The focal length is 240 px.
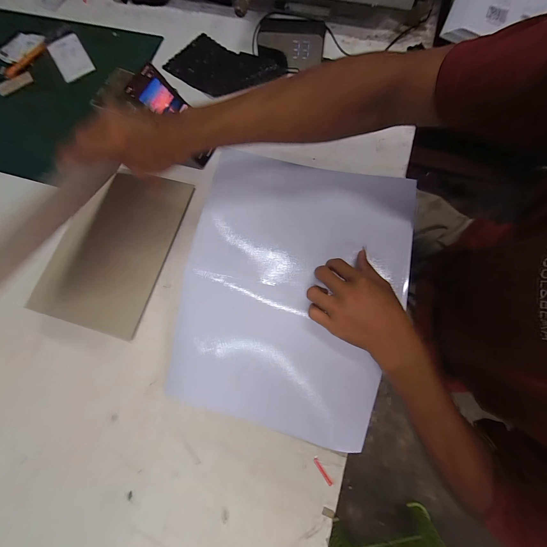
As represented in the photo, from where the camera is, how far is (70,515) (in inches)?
13.69

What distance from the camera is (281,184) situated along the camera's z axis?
393 mm

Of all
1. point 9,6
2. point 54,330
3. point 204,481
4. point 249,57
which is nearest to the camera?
point 204,481

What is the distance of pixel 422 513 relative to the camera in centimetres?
86.9

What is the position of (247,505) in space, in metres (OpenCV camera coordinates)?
(-0.037, 0.334, 0.346)

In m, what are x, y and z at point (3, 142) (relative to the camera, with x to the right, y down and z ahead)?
(-0.651, -0.316, 0.580)

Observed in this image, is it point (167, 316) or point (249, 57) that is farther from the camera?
point (249, 57)

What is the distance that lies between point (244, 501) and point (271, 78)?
0.780 meters

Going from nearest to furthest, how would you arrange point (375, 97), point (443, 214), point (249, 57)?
1. point (375, 97)
2. point (443, 214)
3. point (249, 57)

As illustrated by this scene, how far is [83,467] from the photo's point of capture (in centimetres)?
36.1

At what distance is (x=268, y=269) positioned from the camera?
42.9cm

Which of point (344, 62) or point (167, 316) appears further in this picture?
point (167, 316)

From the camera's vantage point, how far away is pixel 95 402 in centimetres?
38.3

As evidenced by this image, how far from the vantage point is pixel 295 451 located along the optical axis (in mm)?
358

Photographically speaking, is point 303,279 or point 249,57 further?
point 249,57

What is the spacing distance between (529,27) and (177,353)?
1.805 ft

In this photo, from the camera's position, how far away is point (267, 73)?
1.711 ft

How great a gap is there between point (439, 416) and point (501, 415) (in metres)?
0.078

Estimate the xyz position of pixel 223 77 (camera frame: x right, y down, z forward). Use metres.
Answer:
(-0.115, -0.450, 0.553)

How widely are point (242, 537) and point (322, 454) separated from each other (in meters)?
0.155

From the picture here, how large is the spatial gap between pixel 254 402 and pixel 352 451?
0.158 metres

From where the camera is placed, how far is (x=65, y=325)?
404 mm

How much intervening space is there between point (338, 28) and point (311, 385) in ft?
2.679
